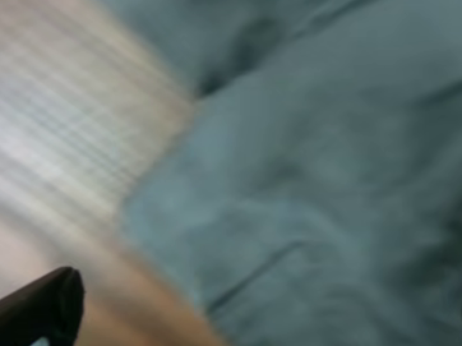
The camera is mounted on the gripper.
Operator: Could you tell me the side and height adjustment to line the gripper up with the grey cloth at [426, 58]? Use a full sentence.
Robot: 5.7 centimeters to the right and 3.2 centimeters up should do it.
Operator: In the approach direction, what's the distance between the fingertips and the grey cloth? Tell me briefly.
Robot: 8.3 centimeters.
